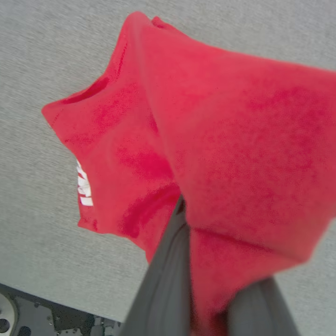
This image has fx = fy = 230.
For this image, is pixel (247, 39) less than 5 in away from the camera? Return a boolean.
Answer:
False
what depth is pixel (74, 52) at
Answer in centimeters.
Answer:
The camera is 22.2 cm from pixel (74, 52).
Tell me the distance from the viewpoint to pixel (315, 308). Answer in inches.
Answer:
Approximately 9.3 in.
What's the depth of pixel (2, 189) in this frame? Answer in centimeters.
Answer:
I'd say 23.3 cm.
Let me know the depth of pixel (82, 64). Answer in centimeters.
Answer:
Approximately 22.2 cm.
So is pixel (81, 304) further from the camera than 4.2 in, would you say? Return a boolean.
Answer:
True
